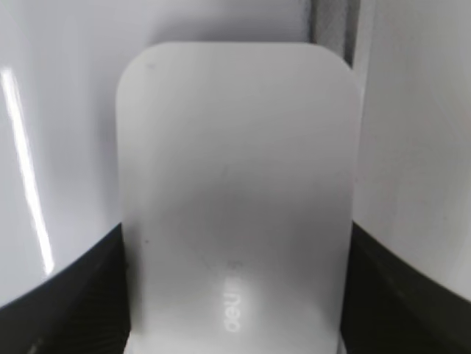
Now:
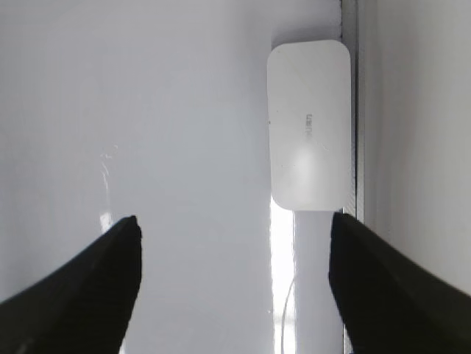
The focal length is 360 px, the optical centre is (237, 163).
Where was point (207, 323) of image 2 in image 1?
out of view
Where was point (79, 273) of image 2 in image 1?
on the gripper
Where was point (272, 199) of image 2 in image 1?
out of view
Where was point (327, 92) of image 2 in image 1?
out of view
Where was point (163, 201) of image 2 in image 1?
out of view
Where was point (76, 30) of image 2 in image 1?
out of view
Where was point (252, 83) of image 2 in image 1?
out of view
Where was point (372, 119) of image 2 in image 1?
out of view
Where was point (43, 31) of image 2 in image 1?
out of view
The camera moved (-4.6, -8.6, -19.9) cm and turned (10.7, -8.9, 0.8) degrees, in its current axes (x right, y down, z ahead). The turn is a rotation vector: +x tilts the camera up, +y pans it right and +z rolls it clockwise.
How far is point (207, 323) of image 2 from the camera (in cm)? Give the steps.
In image 1: out of view, so can't triangulate
Depth ≈ 34.8 cm
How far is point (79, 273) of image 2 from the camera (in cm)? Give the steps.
In image 1: it moves with the camera, so can't triangulate
Depth ≈ 8.4 cm
